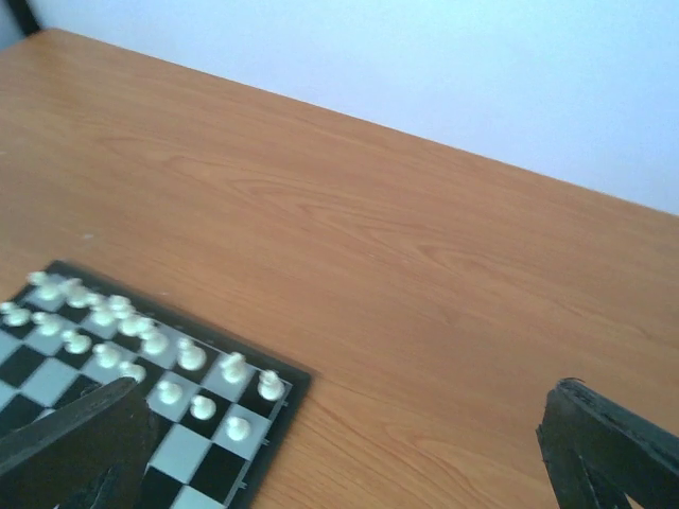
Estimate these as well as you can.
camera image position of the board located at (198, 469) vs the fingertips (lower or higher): lower
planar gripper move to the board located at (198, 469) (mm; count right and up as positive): [-104, -195]
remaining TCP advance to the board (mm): 125
